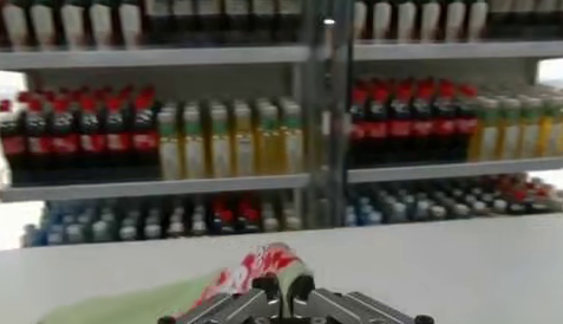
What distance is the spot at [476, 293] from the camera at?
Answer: 479 mm.
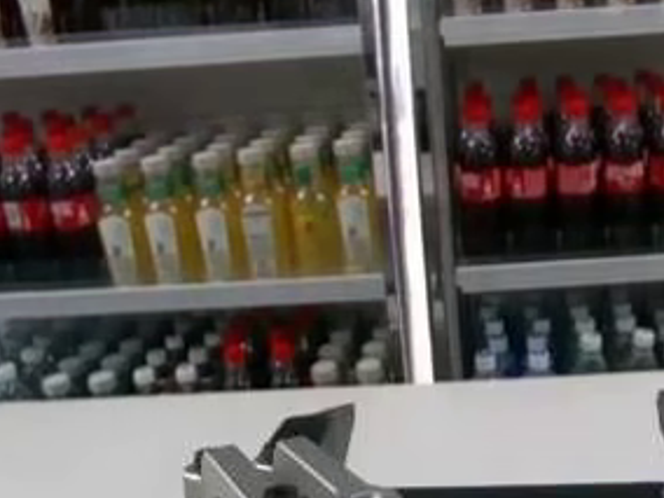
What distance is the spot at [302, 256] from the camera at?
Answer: 1209 mm.
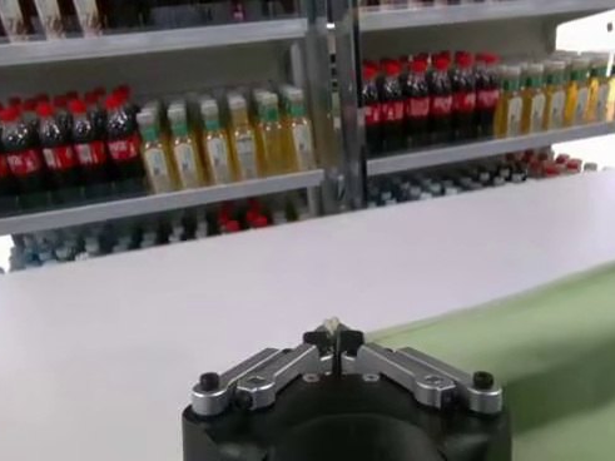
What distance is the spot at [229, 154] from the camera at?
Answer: 1035 mm.
